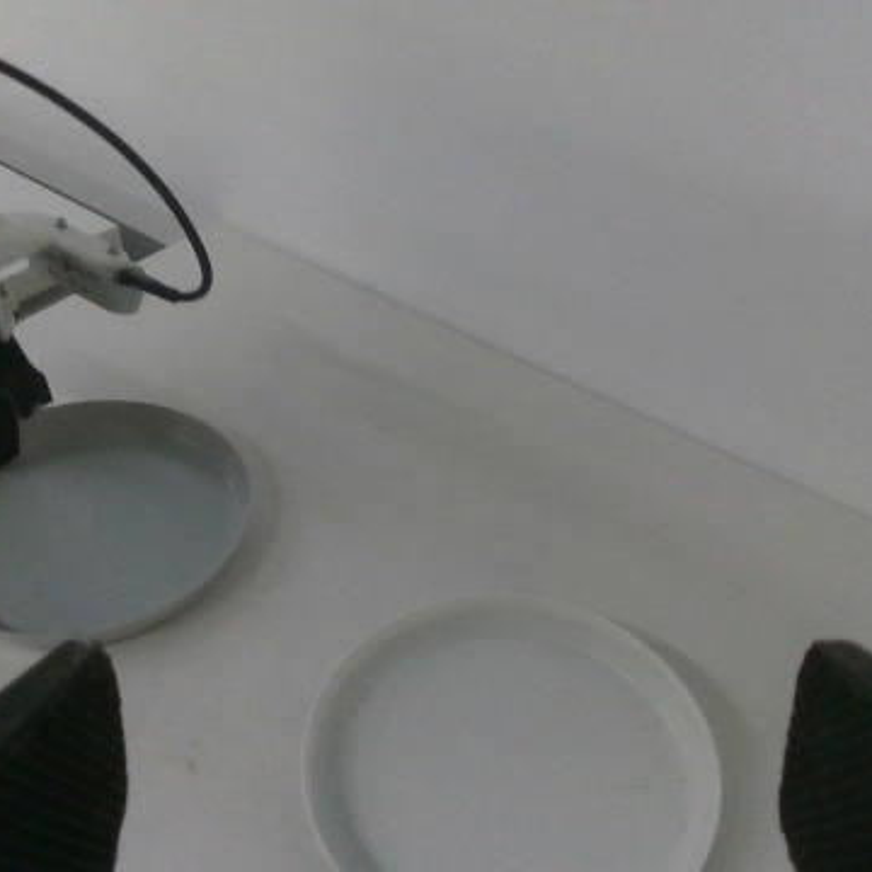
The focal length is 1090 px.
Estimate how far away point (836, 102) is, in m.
0.527
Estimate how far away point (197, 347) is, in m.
0.770
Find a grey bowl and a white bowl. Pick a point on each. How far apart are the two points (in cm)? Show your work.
Grey bowl: at (85, 514), depth ≈ 64.4 cm
White bowl: at (512, 737), depth ≈ 52.9 cm
Difference across the image ≈ 25.8 cm
Depth difference = 64.4 - 52.9 = 11.5 cm
Straight-line distance = √(difference across the image² + depth difference²) = √(25.8² + 11.5²) = 28.2 cm
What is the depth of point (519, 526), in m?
0.636
